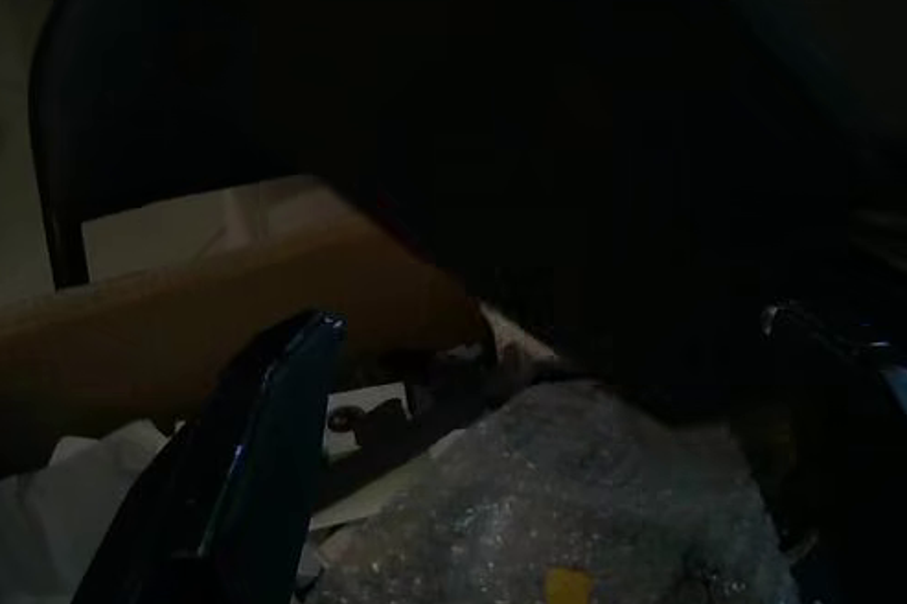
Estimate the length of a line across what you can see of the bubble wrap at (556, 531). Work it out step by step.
True span ~ 18.6 cm
Edges: (357, 531), (773, 531)
Apparent span = 773 - 357 = 416 px
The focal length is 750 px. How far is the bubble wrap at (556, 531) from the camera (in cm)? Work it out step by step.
Distance from the camera = focal length * true span / apparent span = 750 * 18.6 / 416 = 33.5 cm
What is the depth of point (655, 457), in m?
0.358
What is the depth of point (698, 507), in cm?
32.8
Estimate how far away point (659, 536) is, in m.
0.311
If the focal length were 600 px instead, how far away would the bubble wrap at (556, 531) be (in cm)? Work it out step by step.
Distance from the camera = focal length * true span / apparent span = 600 * 18.6 / 416 = 26.8 cm
